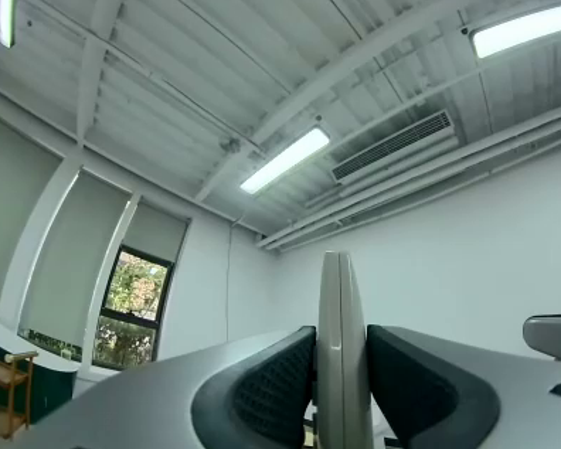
Need to know the nearer one: the surface at (370, 55) or the surface at (495, 208).
Answer: surface at (370, 55)
What depth would a depth sensor at the camera report for the surface at (173, 199)? Measure in m. Leave out the unit.
Answer: 3.45
Say how far the surface at (403, 285) is from the surface at (359, 258). Measure in m. Leave out the unit.
Answer: 0.76
how far away is the surface at (403, 285) from the camera in this shot
Measure in m. Leave out the unit.
Answer: 2.12
